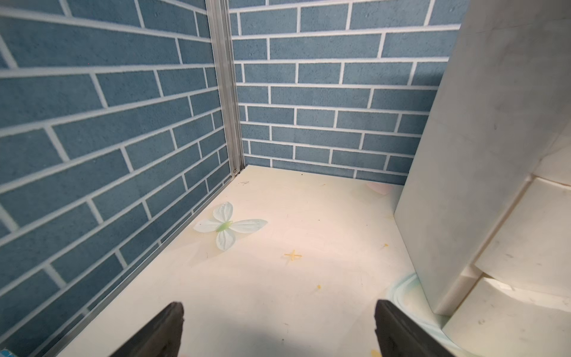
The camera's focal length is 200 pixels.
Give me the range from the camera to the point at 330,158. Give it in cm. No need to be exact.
48 cm.
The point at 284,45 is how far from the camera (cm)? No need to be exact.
41 cm.
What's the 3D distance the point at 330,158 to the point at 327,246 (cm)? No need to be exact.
25 cm.
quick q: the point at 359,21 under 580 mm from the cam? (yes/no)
Yes.
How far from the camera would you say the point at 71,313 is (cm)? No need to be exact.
25 cm.
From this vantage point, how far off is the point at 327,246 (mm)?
294 mm.
